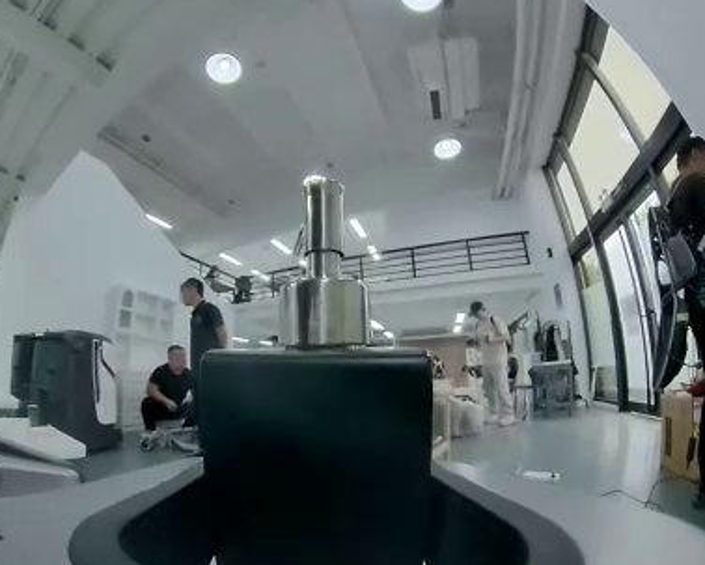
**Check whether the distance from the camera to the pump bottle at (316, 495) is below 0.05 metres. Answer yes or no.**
no

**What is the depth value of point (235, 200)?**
From the look of it, point (235, 200) is 6.99 metres from the camera.

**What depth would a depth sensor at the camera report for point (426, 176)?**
Point (426, 176) is at a depth of 6.31 metres.

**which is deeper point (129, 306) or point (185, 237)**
Given point (129, 306) and point (185, 237), the farther one from the lens is point (185, 237).

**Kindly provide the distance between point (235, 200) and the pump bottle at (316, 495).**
The vector from point (235, 200) to the pump bottle at (316, 495) has a length of 7.87 metres.

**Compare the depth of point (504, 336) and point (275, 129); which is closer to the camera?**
Of the two, point (504, 336) and point (275, 129), the one nearest the camera is point (504, 336).

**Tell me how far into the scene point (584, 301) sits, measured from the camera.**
The camera sees point (584, 301) at a depth of 3.98 metres.

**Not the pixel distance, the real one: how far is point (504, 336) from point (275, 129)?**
In the real scene, point (504, 336) and point (275, 129) are separated by 5.32 metres, point to point.

